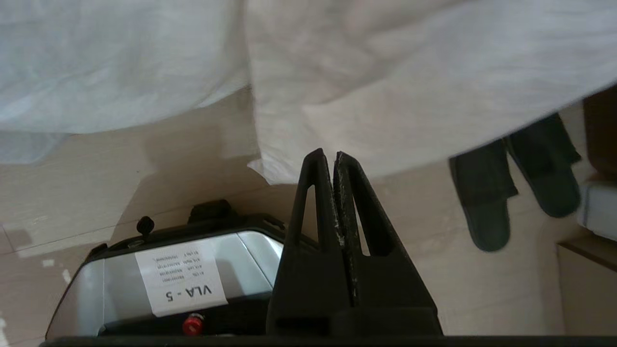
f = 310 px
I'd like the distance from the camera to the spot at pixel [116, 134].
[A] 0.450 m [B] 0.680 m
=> [B]
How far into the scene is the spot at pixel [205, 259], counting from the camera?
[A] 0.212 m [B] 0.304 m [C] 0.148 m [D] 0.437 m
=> [D]
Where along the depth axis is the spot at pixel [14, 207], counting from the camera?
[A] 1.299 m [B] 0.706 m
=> [B]
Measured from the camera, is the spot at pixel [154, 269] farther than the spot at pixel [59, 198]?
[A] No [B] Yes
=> [A]
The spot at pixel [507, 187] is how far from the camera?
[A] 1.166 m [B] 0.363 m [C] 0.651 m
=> [C]
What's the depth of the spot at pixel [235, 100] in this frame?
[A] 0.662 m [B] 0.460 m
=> [A]
